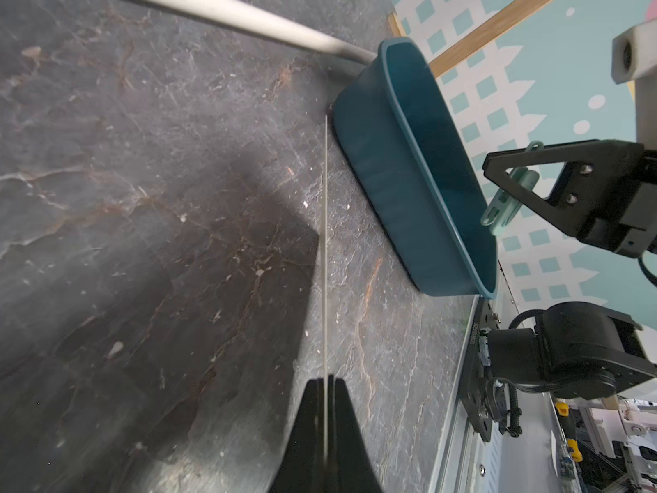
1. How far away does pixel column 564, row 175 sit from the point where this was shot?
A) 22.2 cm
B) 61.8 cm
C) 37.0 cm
A
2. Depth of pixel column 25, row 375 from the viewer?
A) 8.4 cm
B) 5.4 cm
A
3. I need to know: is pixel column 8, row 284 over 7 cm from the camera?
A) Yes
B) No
A
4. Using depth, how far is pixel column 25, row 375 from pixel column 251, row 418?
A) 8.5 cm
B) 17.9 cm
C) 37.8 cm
A
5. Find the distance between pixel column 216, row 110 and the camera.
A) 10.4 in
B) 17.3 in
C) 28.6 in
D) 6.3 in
D
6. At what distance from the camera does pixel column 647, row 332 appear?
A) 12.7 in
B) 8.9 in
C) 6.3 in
A
